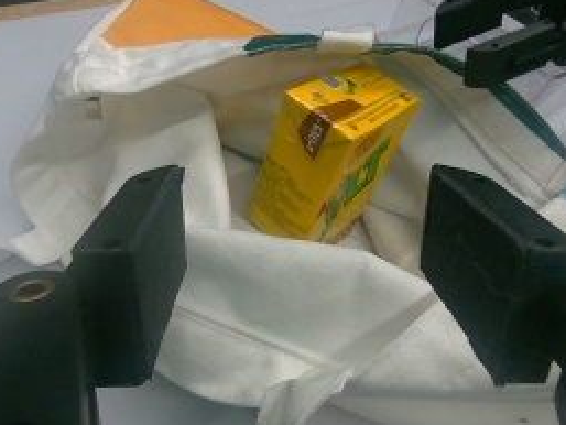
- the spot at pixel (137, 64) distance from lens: 9.2 inches
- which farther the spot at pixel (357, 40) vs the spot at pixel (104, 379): The spot at pixel (357, 40)
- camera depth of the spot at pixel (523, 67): 9.0 inches
